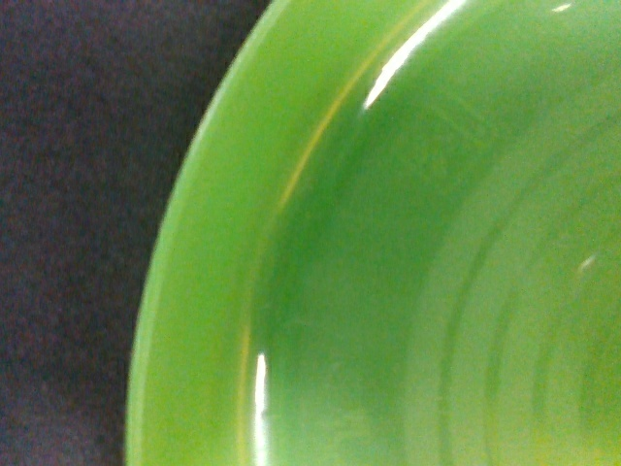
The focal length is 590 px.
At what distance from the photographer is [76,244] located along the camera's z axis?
9.3 centimetres

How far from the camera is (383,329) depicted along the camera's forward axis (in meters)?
0.090

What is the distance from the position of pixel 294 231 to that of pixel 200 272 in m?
0.016

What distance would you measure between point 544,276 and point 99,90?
0.074 metres

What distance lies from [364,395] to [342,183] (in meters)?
0.033

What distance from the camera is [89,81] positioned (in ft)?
0.304

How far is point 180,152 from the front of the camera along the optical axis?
0.092 meters

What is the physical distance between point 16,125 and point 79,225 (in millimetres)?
18

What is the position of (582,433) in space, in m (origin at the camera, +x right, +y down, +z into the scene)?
(0.041, 0.030, 0.090)

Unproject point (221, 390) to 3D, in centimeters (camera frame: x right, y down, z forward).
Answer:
(-1.3, 2.3, 8.7)

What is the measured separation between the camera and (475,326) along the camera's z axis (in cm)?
9.0

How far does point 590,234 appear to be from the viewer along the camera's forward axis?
8.9 cm

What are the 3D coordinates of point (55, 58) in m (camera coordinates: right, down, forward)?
(-0.040, -0.027, 0.093)

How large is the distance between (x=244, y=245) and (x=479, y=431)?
46mm

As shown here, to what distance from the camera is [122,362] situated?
0.093 metres

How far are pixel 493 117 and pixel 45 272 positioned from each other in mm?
73

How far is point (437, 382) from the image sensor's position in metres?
0.090

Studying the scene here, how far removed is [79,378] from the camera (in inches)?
3.66
